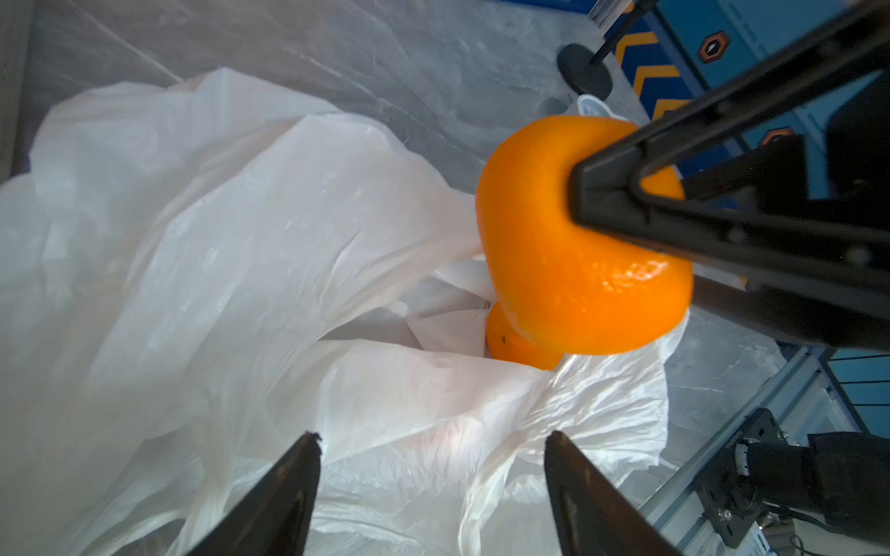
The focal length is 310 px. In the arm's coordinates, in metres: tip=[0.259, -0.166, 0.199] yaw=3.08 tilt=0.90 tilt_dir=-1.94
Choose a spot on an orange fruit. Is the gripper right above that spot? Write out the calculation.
Orange fruit: pixel (591, 294)
Where the gripper would land: (372, 432)
Error right in the picture ≈ 0.032 m
Error up in the picture ≈ 0.038 m
Picture right, in the arm's axes = (cos(yaw), sin(yaw)) = (cos(3.08), sin(3.08)) = (-0.998, 0.062)
Picture up, in the arm's axes = (-sin(yaw), cos(yaw)) = (-0.062, -0.998)
Move = error right × picture right + error up × picture up = 0.032 × (-0.998, 0.062) + 0.038 × (-0.062, -0.998) = (-0.034, -0.036) m
New position = tip + move = (0.259, -0.166) + (-0.034, -0.036) = (0.225, -0.202) m
Length of the move = √((-0.034)² + (-0.036)²) = 0.050 m
Lined up (within 0.02 m)? 0.050 ≥ 0.02, so no
